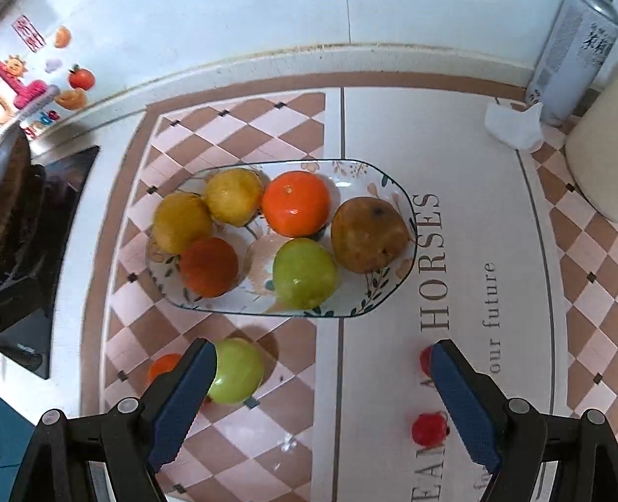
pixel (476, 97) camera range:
13.4 inches.
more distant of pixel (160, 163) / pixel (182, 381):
Pixel (160, 163).
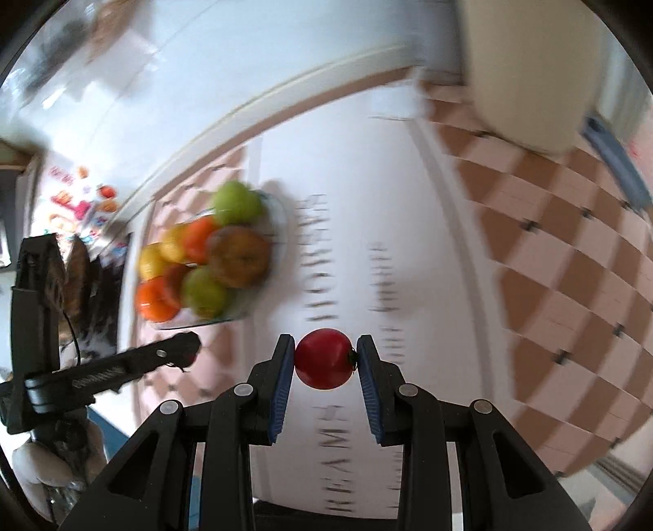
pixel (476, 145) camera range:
8.4 inches.
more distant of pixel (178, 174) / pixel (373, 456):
Pixel (178, 174).
